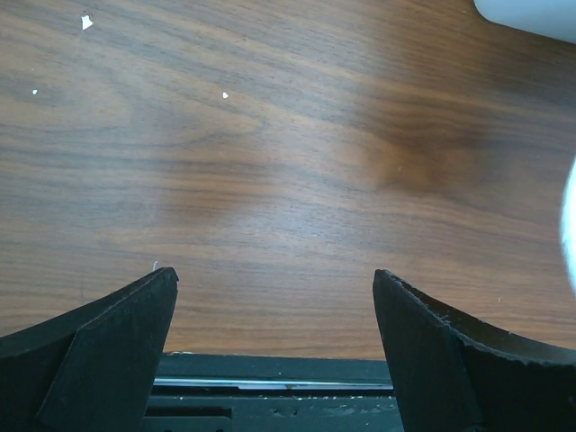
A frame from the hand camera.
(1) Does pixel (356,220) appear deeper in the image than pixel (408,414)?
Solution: Yes.
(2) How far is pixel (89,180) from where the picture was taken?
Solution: 22 centimeters.
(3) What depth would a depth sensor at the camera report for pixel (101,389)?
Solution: 9 centimeters.
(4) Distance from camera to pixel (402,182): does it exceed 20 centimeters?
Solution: Yes.
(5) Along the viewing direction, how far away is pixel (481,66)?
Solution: 27 centimeters.
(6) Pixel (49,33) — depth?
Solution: 20 centimeters.
